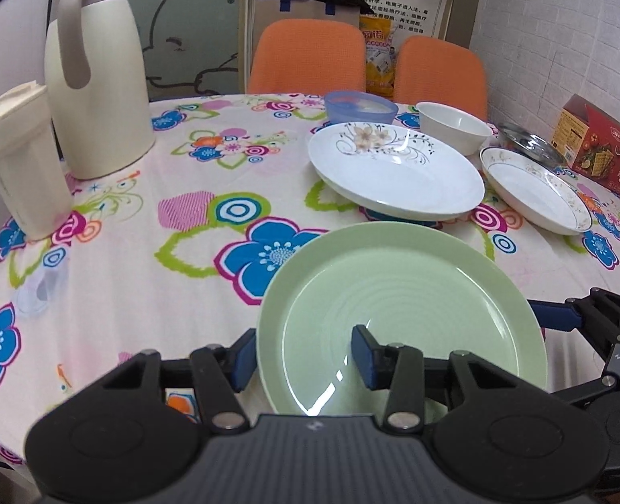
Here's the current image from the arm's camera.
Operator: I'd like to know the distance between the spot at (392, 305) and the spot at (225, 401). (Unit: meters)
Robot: About 0.130m.
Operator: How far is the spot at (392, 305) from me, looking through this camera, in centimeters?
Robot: The camera is 17.5cm from the spot at (392, 305).
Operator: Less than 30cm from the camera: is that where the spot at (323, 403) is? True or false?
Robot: true
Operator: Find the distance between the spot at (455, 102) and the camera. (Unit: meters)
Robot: The depth is 0.860m.
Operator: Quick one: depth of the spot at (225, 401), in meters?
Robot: 0.067m or so.
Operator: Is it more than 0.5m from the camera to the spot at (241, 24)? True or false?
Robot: true
